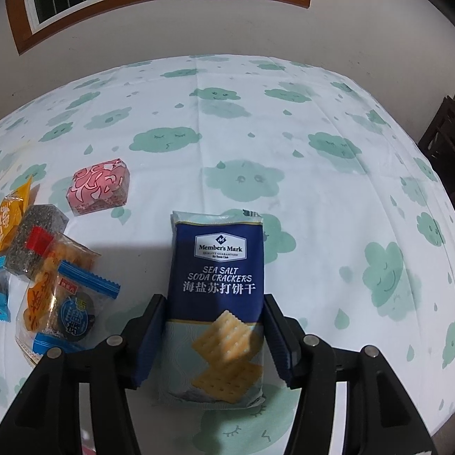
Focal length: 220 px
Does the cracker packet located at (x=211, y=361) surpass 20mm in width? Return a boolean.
True
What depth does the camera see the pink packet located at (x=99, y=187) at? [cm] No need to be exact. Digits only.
14
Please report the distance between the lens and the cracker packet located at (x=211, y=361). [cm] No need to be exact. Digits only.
9
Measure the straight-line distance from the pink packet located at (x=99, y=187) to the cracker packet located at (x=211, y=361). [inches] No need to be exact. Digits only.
5
